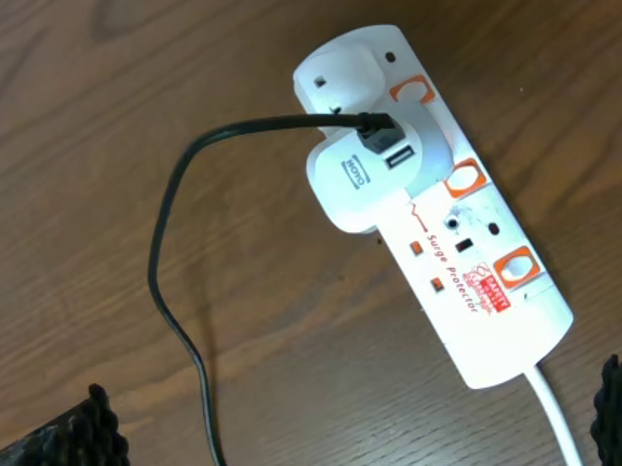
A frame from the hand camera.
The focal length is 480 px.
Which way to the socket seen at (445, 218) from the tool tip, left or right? right
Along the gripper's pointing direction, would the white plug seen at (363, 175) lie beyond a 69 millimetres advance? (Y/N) Y
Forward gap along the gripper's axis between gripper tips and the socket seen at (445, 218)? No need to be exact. about 6 inches
